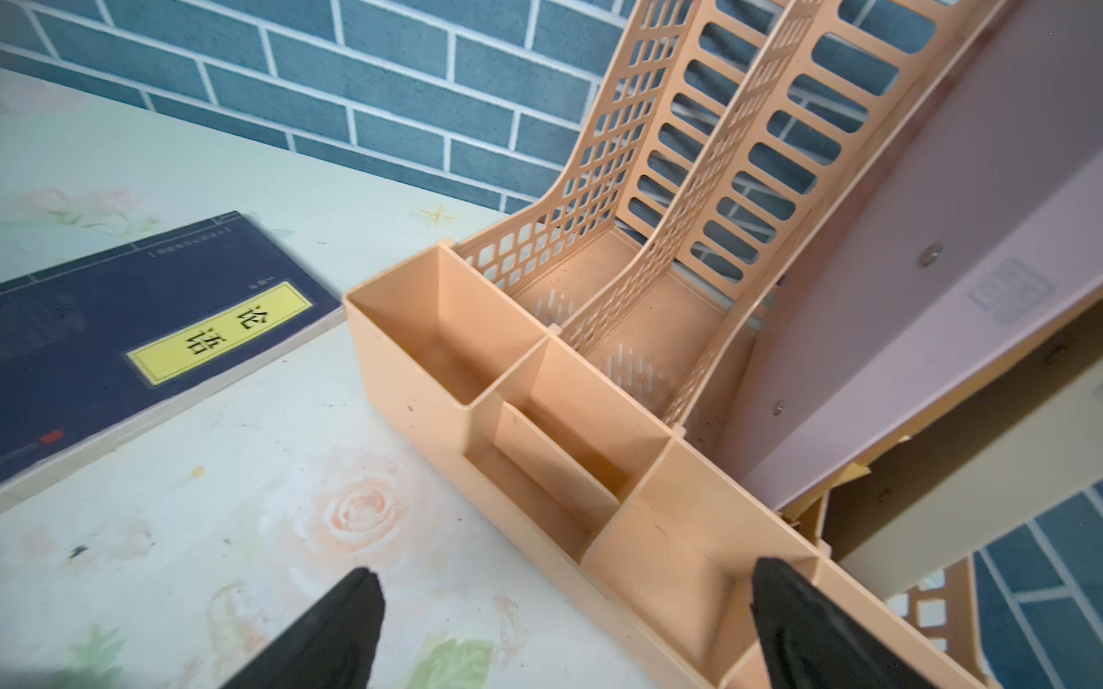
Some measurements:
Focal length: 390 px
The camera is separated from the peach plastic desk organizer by 20.7 cm.
